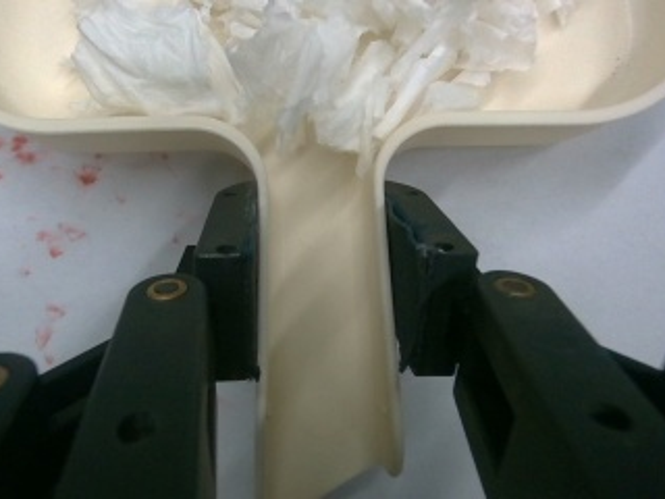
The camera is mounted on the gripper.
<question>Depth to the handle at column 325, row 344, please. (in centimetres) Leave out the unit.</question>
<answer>9.3</answer>
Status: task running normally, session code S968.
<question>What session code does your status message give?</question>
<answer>S968</answer>
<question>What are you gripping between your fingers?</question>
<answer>The cream-coloured scoop's narrow channel</answer>
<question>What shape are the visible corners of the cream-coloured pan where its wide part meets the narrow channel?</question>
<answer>Smoothly rounded</answer>
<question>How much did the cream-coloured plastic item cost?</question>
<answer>I can't tell its price from the photo.</answer>
